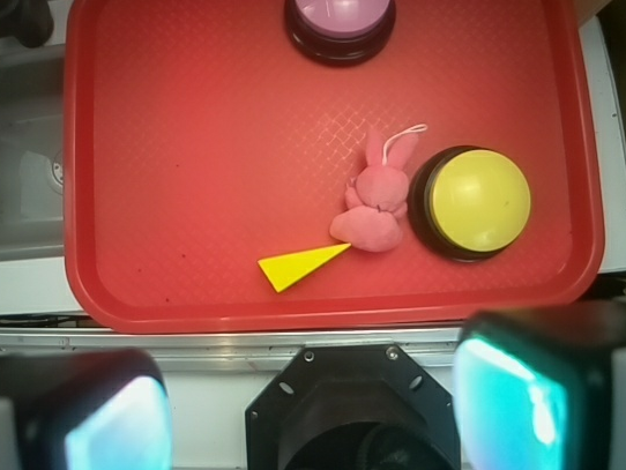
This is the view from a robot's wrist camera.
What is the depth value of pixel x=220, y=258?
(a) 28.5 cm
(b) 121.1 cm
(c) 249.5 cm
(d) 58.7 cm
(a) 28.5 cm
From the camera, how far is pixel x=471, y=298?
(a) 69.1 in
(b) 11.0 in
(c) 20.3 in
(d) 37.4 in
(b) 11.0 in
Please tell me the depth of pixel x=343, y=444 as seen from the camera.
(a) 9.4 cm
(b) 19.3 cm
(b) 19.3 cm
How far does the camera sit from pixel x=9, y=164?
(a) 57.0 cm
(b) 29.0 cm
(b) 29.0 cm
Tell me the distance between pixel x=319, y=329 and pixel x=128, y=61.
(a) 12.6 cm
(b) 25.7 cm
(b) 25.7 cm
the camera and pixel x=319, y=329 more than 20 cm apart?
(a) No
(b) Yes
(b) Yes
